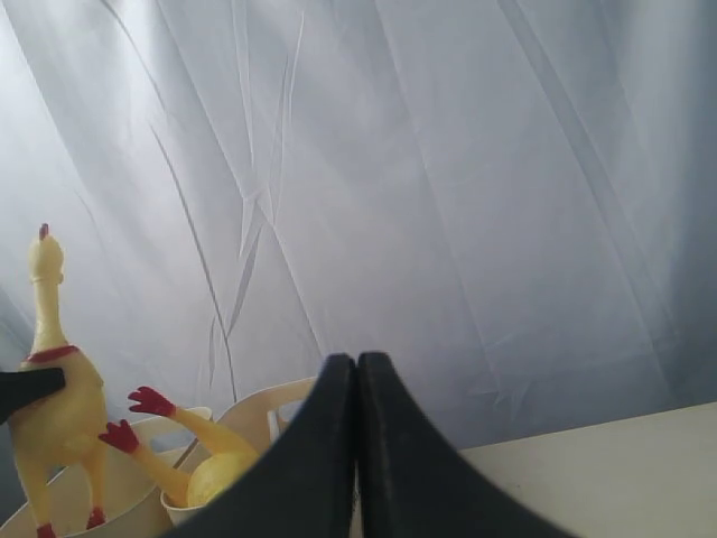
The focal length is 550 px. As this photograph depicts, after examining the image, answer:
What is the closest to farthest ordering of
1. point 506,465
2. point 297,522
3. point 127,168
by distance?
1. point 297,522
2. point 506,465
3. point 127,168

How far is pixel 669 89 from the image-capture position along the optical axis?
2.288 ft

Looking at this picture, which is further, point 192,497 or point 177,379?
point 177,379

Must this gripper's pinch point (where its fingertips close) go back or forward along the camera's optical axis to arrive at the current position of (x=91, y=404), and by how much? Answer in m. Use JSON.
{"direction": "forward", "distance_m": 0.370}

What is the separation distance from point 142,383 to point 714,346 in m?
0.878

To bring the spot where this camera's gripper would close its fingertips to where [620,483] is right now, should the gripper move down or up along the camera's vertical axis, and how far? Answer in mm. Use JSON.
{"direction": "down", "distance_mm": 217}

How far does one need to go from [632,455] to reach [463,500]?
2.165 feet

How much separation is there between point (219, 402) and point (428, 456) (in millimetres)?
905

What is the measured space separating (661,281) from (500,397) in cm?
28.0

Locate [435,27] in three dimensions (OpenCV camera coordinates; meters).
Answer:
(0.102, -0.284, 0.724)

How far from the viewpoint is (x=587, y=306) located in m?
0.786

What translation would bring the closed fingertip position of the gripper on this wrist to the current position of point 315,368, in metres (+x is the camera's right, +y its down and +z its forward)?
(-0.065, 0.163, 0.757)

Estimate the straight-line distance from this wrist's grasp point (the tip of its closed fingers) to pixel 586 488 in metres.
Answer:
0.575

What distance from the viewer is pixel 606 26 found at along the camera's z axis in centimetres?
69.2

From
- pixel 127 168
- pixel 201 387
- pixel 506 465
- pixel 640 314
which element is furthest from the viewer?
pixel 201 387

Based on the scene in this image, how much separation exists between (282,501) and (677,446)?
682mm

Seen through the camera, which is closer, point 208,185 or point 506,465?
point 506,465

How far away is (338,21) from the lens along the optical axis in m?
0.741

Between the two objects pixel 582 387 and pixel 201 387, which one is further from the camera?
pixel 201 387

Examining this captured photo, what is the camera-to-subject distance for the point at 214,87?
2.589 feet

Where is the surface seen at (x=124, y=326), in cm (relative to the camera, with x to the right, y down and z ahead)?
(-38.3, 13.4, 91.7)

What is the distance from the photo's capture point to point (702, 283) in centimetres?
75.1

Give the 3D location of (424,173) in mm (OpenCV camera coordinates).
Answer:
(94, -102, 776)

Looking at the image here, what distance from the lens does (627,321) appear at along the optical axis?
0.782 meters

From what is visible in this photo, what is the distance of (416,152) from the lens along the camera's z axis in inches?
30.34

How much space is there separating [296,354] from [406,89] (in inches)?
17.19

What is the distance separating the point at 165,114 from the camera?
811 millimetres
